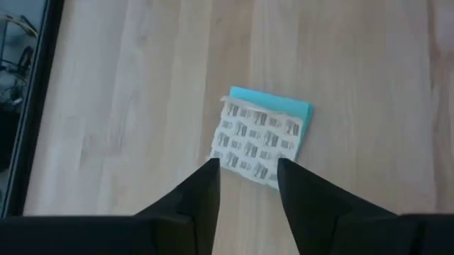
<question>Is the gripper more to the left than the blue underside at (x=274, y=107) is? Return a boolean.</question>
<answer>true</answer>
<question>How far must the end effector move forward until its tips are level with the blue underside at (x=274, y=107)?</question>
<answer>Around 9.0 cm to go.</answer>
